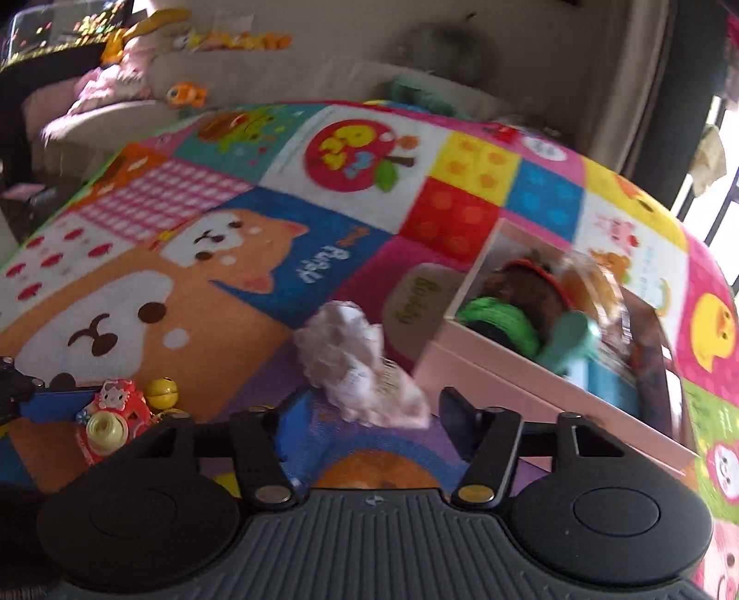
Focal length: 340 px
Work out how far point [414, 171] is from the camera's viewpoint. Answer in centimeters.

39.2 cm

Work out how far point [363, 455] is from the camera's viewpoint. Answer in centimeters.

17.2 cm

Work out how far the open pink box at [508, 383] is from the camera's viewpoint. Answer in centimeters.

16.4 cm

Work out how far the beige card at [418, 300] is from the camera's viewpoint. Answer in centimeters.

28.9 cm

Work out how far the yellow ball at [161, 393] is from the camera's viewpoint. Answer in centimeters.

15.2 cm

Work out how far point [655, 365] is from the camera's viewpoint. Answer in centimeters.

19.4 cm

